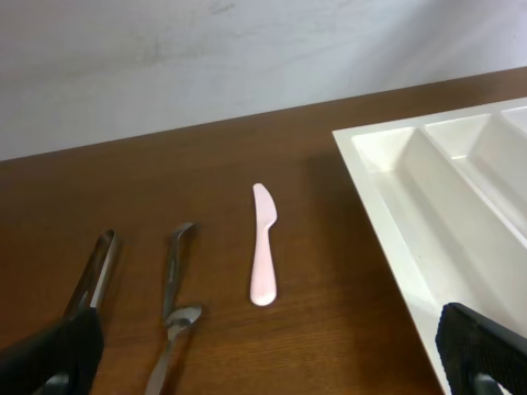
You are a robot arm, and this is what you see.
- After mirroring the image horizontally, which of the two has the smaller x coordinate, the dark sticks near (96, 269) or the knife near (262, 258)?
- the knife
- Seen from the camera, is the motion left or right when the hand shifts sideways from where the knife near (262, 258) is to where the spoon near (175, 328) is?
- left
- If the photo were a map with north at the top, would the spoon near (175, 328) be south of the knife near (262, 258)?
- yes
